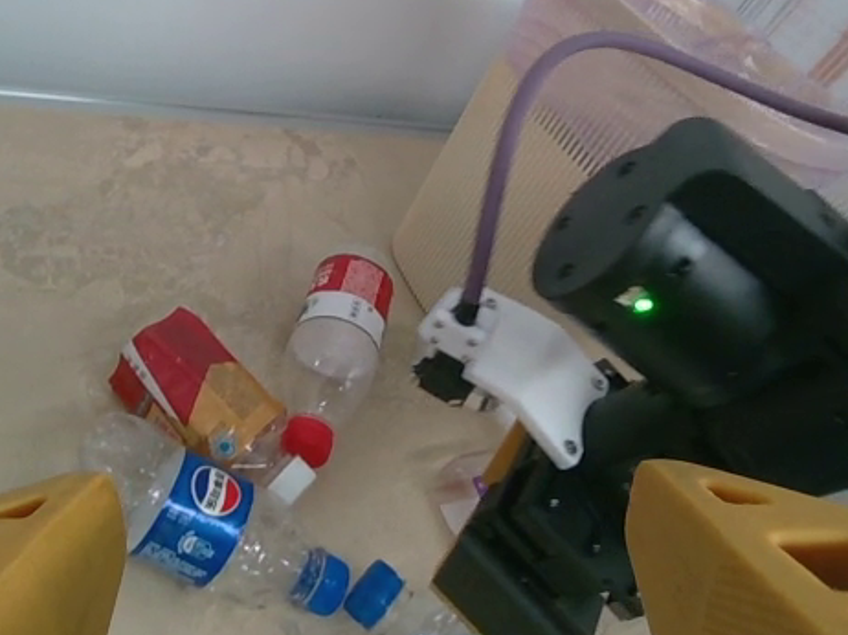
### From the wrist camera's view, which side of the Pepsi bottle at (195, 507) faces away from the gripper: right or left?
Left

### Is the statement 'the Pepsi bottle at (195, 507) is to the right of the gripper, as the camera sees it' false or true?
False

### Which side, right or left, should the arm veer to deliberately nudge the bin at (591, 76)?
Right

